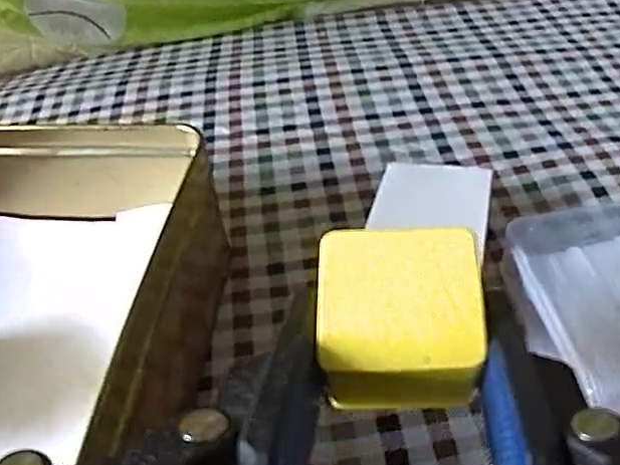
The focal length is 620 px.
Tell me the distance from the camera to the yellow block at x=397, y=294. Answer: 10.6 cm from the camera.
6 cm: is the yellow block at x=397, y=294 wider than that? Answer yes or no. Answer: no
